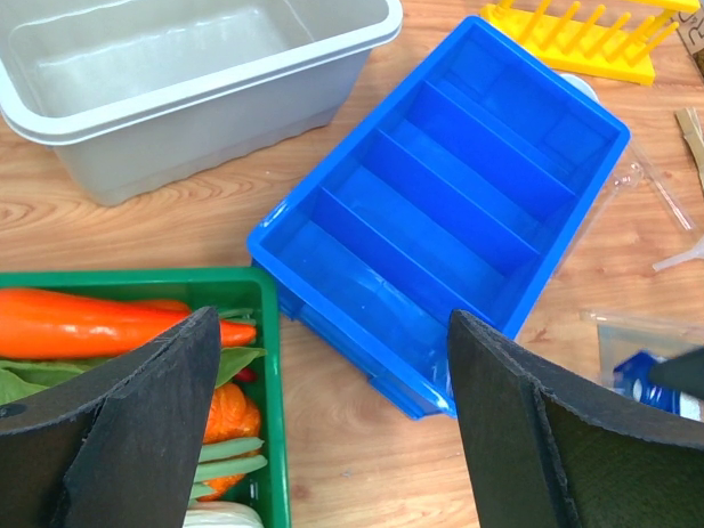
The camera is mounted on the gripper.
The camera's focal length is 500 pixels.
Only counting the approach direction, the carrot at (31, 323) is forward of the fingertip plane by 8cm.
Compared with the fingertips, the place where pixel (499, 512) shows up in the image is lower.
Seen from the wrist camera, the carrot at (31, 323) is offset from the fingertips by 19cm left.
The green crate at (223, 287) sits 24cm from the gripper's fingertips.
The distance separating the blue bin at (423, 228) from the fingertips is 34cm.
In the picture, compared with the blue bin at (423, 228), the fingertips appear lower.
